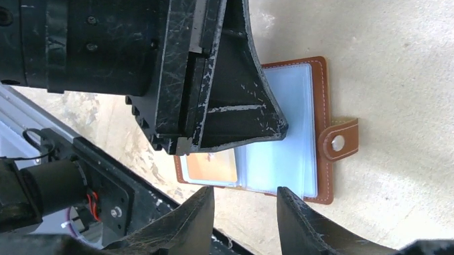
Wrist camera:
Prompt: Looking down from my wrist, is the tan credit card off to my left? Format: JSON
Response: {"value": true}

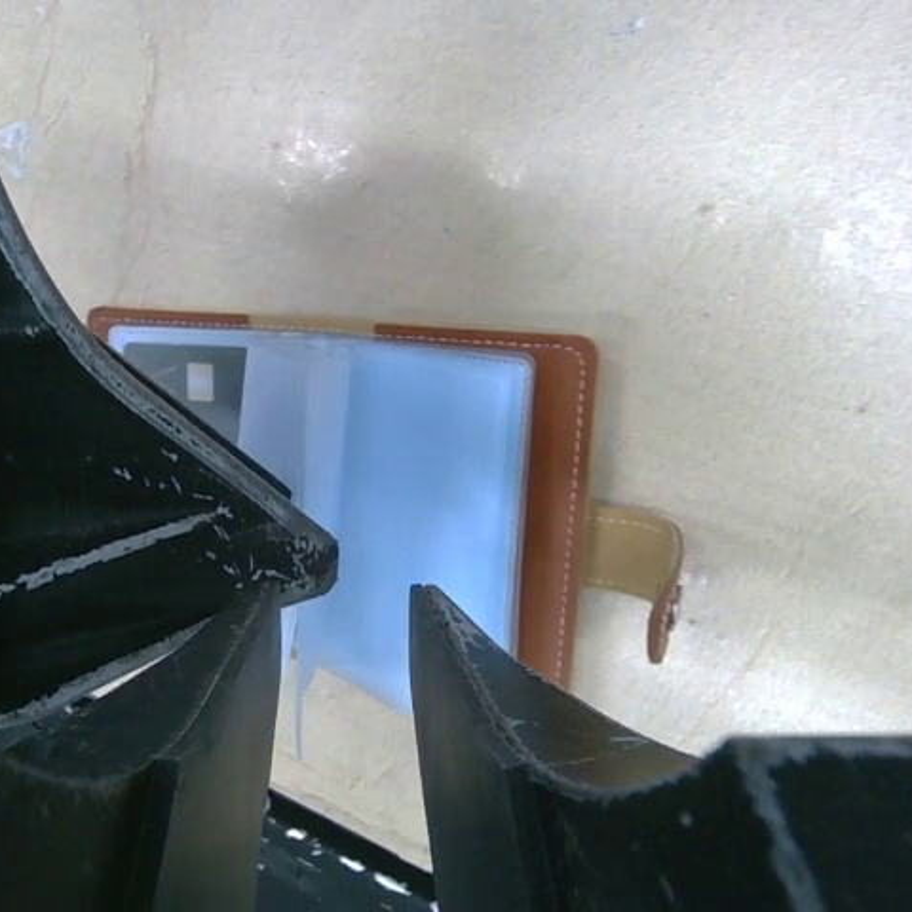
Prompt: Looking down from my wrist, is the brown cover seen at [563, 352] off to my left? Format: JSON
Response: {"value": false}

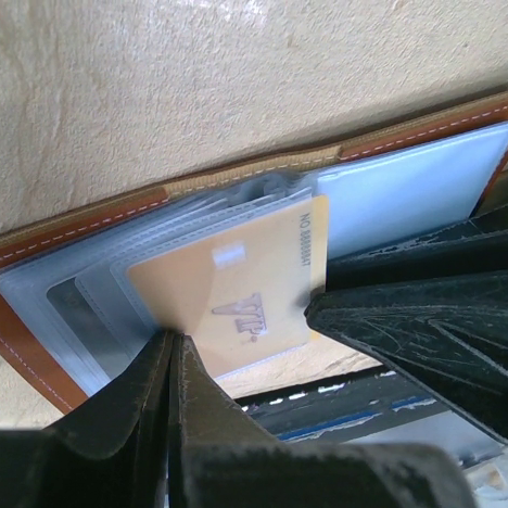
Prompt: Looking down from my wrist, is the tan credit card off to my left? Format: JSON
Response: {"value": false}

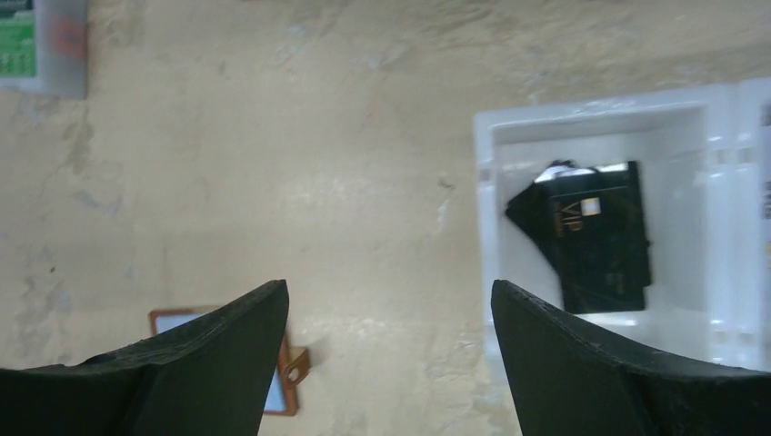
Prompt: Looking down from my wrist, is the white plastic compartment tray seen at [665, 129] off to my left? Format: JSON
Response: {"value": false}

